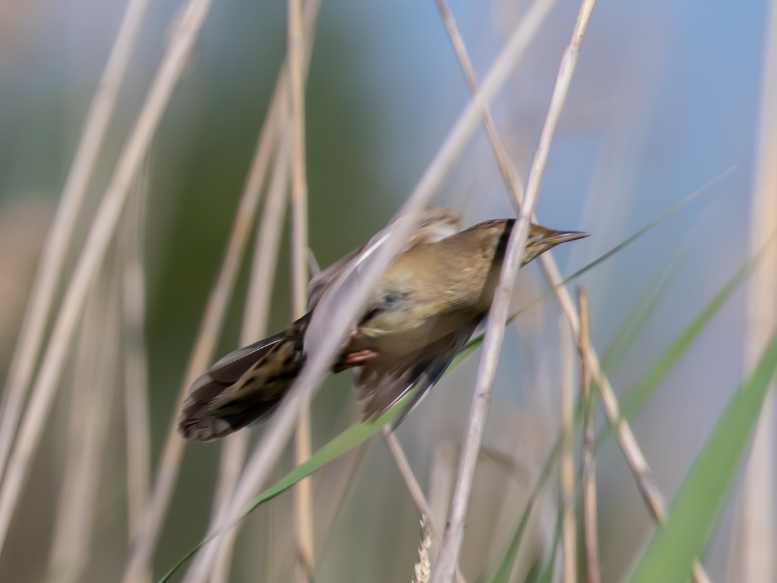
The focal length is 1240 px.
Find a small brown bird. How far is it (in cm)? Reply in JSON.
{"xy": [383, 330], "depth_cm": 40.9}
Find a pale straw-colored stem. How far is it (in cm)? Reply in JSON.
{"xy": [373, 272], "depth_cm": 30.2}
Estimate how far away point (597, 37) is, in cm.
49.4
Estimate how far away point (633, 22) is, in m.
0.490
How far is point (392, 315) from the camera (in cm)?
40.9
